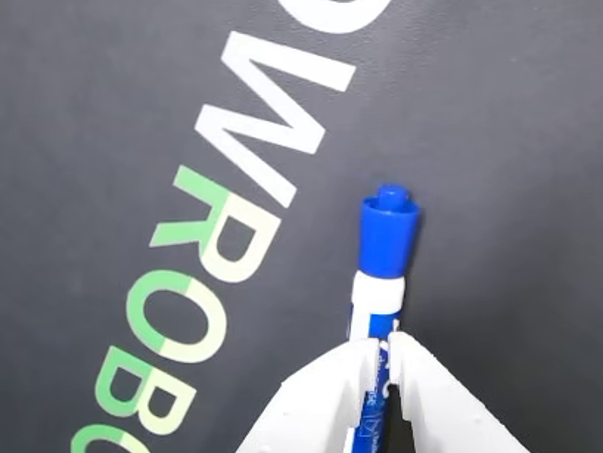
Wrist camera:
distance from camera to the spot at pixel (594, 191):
15.4 cm.
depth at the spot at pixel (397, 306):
16.7 cm.
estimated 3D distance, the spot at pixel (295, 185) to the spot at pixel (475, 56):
6.8 cm.
